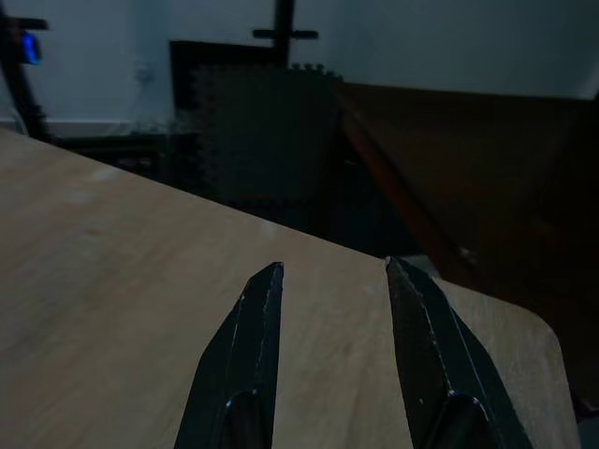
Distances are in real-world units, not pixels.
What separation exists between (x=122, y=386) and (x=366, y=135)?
54.1 centimetres

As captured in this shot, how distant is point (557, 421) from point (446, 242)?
0.725 feet

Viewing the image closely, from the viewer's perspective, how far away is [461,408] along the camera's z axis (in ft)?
0.215

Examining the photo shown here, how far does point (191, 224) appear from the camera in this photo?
338 millimetres

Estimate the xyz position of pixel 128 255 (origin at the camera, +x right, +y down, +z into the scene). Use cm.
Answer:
(-13.7, 2.6, 30.1)

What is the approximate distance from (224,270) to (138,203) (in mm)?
117

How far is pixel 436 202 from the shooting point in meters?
0.494

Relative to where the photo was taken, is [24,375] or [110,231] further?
[110,231]

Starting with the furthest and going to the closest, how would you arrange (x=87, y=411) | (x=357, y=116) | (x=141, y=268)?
(x=357, y=116)
(x=141, y=268)
(x=87, y=411)

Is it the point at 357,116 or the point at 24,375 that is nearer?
the point at 24,375

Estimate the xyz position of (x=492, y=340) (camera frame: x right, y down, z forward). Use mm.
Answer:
(150, 93, 300)

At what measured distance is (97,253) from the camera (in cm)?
30.0

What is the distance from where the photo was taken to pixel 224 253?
316 millimetres

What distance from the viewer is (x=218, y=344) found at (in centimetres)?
7.7

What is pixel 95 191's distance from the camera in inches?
14.18

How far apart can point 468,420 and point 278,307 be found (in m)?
0.049

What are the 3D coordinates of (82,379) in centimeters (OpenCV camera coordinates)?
(-12.8, 9.2, 22.3)

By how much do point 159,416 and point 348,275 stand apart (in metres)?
0.168

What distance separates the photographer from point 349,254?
1.094ft

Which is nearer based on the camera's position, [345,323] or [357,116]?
[345,323]

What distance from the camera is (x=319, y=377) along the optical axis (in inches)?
9.48

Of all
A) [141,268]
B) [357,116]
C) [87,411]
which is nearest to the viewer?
[87,411]

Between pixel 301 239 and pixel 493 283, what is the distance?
0.673 ft
